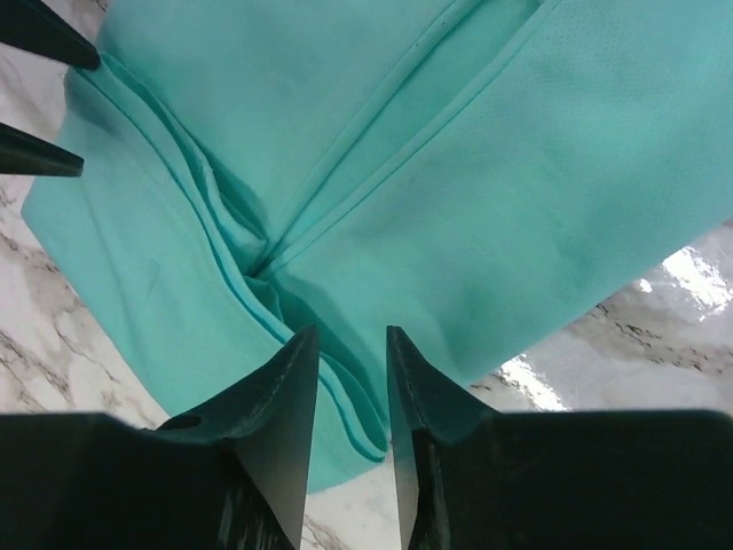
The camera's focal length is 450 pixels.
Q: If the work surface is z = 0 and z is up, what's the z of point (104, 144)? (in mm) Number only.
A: 16
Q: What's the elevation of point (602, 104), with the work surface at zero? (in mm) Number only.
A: 0
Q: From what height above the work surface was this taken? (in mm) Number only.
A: 176
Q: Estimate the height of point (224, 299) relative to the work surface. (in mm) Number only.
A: 25
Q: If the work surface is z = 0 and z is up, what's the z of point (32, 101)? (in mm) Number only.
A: 0
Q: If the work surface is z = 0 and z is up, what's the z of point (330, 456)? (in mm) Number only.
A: 27
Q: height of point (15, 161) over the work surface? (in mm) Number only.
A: 68
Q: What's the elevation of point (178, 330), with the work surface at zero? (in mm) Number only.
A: 23
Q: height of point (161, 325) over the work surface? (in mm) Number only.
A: 23
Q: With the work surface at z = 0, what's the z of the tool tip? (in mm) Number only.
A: 50
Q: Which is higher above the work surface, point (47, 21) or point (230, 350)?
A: point (47, 21)
